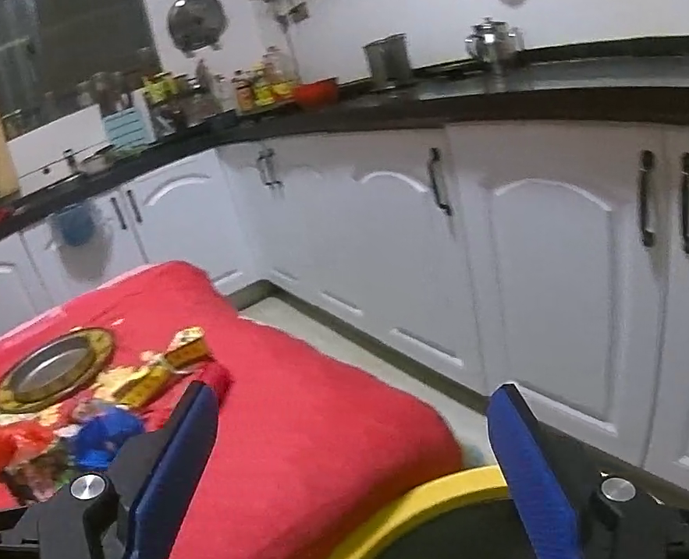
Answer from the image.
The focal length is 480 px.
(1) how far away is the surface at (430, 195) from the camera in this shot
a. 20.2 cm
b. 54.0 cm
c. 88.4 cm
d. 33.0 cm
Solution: c. 88.4 cm
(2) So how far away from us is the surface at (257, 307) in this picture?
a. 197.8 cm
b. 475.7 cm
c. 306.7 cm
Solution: a. 197.8 cm
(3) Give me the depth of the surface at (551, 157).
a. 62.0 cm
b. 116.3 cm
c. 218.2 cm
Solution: a. 62.0 cm
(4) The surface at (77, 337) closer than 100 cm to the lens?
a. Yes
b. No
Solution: a. Yes
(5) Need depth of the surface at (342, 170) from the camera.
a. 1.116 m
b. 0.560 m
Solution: a. 1.116 m
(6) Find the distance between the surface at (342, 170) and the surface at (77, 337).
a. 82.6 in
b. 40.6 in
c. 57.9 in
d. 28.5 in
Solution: d. 28.5 in
